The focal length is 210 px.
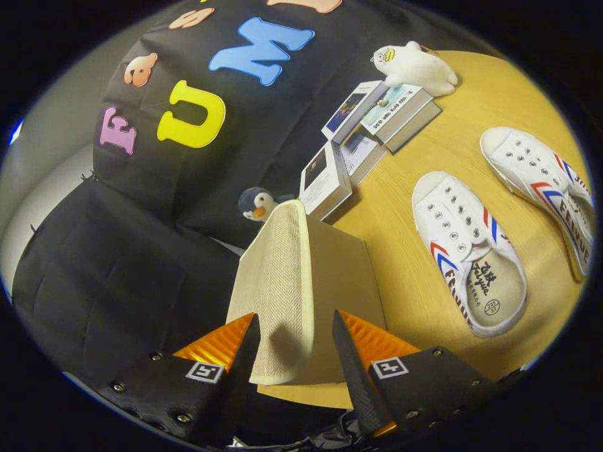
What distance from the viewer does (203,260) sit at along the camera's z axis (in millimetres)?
944

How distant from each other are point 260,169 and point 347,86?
0.543 meters

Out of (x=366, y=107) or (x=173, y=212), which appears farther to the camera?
(x=173, y=212)

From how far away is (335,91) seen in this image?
0.599 meters

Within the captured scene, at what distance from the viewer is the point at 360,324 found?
11.4 cm

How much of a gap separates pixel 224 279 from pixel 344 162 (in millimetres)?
824

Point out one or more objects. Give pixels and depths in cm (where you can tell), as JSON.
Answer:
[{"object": "black cloth wall", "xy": [137, 251], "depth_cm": 74.5}, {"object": "small penguin toy", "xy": [259, 204], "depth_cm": 54.3}, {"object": "wooden counter", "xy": [389, 208], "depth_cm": 34.6}, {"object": "white plush toy", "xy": [414, 65]}, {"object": "storage box", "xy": [348, 275]}, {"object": "lid", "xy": [279, 282]}]

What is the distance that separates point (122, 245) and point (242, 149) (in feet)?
2.522

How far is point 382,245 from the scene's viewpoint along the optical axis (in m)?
0.324

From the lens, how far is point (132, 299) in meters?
0.596

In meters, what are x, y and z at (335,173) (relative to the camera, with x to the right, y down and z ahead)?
(0.076, -0.133, 0.439)

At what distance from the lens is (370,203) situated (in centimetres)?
39.8

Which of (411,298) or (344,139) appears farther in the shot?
(344,139)

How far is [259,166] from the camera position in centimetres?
83.9

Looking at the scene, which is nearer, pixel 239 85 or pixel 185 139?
pixel 239 85

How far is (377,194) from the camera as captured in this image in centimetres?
39.1

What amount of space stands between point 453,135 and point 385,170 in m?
0.176

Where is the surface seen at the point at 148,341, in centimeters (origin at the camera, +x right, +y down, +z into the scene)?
(-60.5, 52.1, 51.4)
